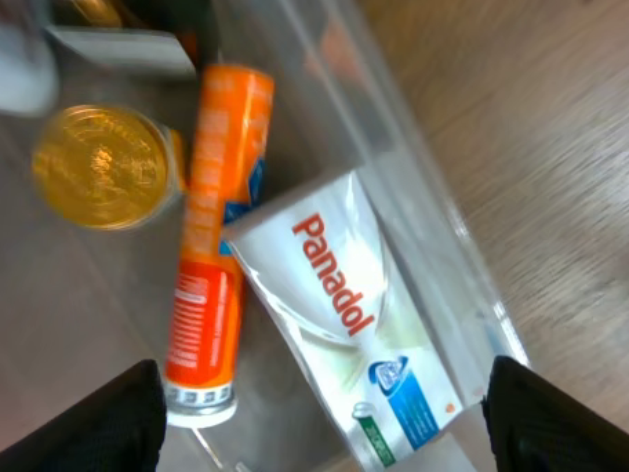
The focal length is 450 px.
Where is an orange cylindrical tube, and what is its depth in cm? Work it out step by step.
Pixel: (237, 87)
Opposite edges: (195, 426), (239, 67)
Size in pixels = √((239 − 195)² + (426 − 67)²) = 362 px
True size ≈ 13.9 cm
Depth = focal length × true size / size in pixels = 450 × 13.9 / 362 = 17.3 cm
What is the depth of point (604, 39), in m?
0.216
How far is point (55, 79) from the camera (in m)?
0.187
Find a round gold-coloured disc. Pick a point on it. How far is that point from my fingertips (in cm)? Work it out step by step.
Where the fingertips would meet: pixel (325, 382), depth ≈ 9.5 cm
Round gold-coloured disc: pixel (100, 167), depth ≈ 14.1 cm
Ahead = object depth − fingertip depth = 14.1 − 9.5 = 4.6 cm
Right of the fingertips ≈ -7.2 cm
Down from the fingertips ≈ -5.2 cm
Total distance = √(ahead² + right² + down²) = √(4.6² + (-7.2)² + (-5.2)²) = 10.0 cm
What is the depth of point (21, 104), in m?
0.172
